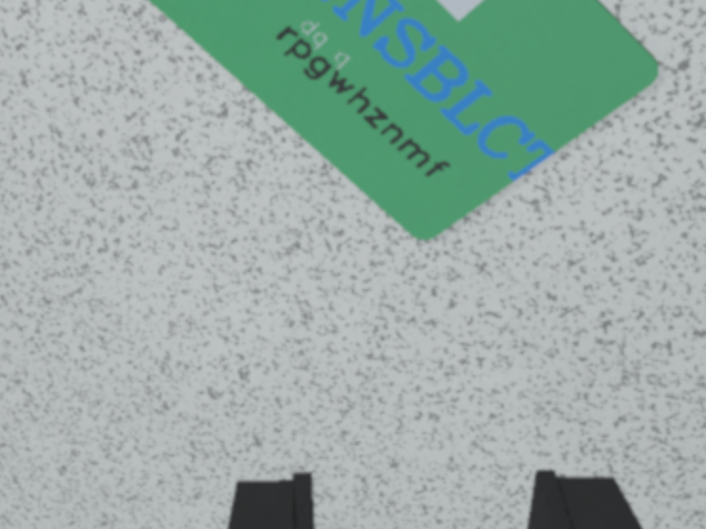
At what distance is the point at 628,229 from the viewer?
0.647 feet

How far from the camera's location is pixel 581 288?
20.7cm

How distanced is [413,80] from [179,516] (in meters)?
0.141

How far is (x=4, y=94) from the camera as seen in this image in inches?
8.26

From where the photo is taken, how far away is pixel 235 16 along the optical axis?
187 millimetres

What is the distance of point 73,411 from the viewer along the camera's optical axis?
264mm

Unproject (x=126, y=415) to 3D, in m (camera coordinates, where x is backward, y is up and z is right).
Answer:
(-0.260, -0.035, -0.052)

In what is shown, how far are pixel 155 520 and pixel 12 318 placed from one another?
6.8 cm

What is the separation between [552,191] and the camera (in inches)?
7.71

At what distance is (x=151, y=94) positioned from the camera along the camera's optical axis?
0.202 meters

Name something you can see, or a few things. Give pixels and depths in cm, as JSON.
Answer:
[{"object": "card", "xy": [391, 40], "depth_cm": 18.4}]

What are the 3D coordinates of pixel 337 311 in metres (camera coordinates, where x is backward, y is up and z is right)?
(-0.224, -0.009, -0.003)

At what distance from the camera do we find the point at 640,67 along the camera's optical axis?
0.177 metres
